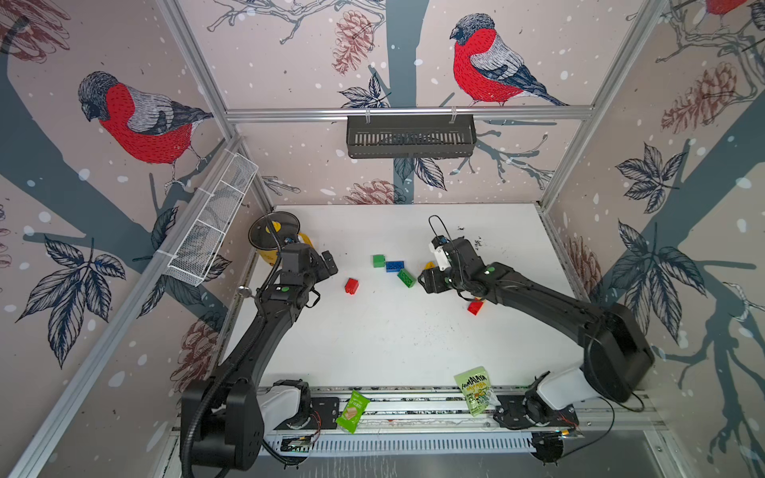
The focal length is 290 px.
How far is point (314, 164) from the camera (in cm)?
113.0
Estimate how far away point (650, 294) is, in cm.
73.4
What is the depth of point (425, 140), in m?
1.07
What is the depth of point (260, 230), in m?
1.02
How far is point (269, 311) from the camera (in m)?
0.55
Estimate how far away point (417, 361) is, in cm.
83.7
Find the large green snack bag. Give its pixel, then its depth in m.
(475, 383), 0.785 m
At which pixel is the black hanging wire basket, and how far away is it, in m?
(368, 136), 0.957 m
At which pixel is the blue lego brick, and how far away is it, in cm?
(391, 267), 101.5 cm
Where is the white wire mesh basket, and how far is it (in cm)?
(222, 205), 92.1 cm
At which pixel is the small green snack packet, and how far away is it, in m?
(349, 420), 0.726 m
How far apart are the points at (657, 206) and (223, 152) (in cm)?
120.1
